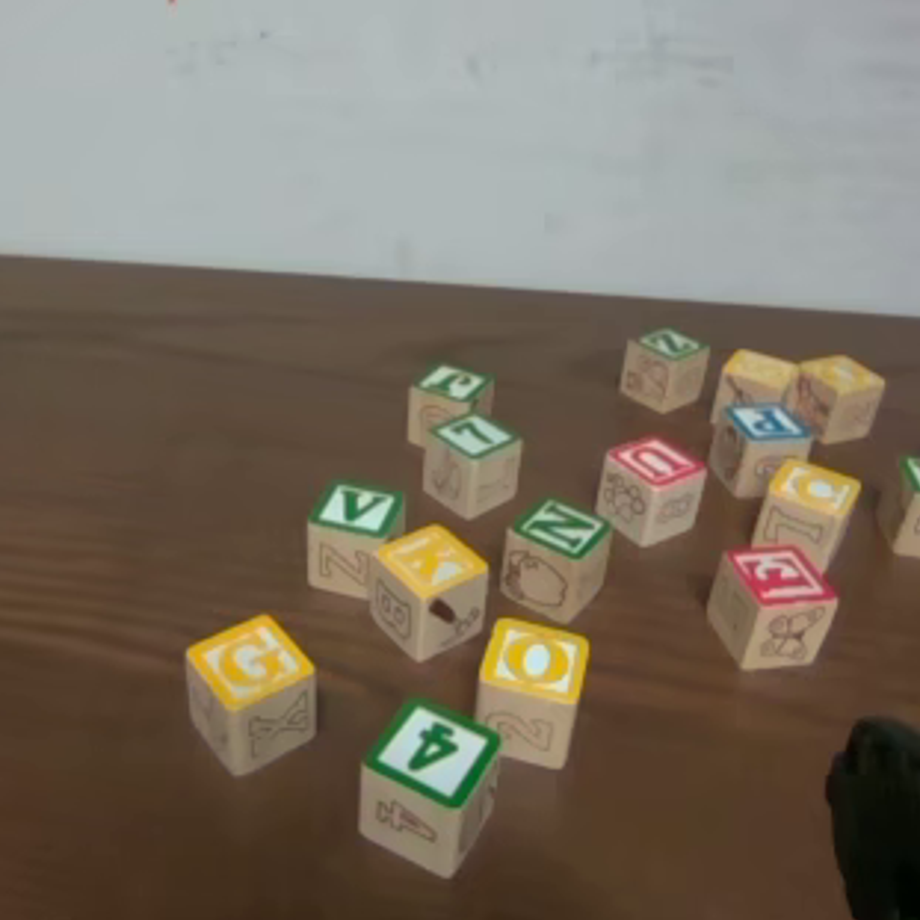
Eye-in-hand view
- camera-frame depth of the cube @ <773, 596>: 32.0 cm
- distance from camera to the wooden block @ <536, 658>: 29.4 cm
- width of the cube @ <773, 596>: 4.2 cm
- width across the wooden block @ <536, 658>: 2.9 cm
